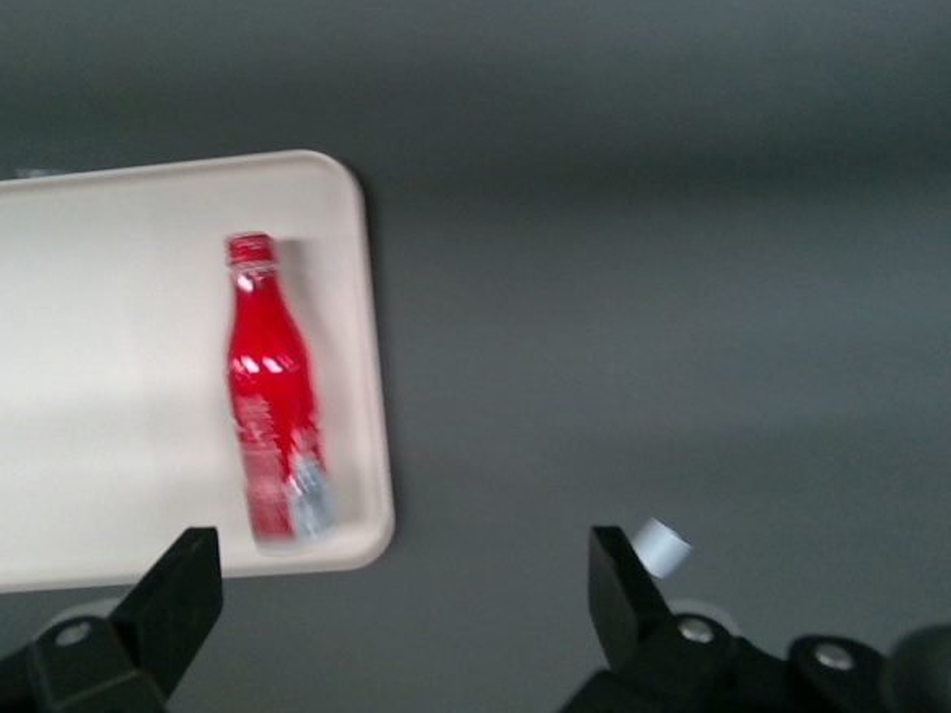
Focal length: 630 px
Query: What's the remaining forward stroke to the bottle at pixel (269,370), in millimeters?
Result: I'd say 220 mm.
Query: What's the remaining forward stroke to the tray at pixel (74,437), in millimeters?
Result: I'd say 261 mm.
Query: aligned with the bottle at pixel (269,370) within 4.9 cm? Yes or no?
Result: no
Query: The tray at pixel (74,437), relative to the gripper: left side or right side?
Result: Left, as far as I can tell.
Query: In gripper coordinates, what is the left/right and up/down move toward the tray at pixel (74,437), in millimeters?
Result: You'd move 238 mm to the left and 58 mm down.
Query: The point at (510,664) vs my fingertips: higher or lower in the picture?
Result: The point at (510,664) is lower in the picture.
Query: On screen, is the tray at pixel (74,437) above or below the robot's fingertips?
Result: In the image, the tray at pixel (74,437) is above the robot's fingertips.
